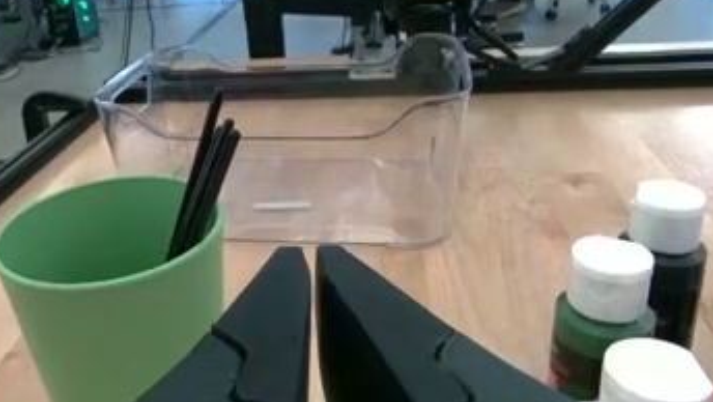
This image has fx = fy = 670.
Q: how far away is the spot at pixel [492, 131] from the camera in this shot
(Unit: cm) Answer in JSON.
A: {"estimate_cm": 63.9}
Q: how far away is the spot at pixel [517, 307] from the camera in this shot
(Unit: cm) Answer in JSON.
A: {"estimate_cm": 40.0}
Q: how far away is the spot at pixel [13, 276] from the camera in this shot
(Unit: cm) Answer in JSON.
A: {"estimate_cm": 20.1}
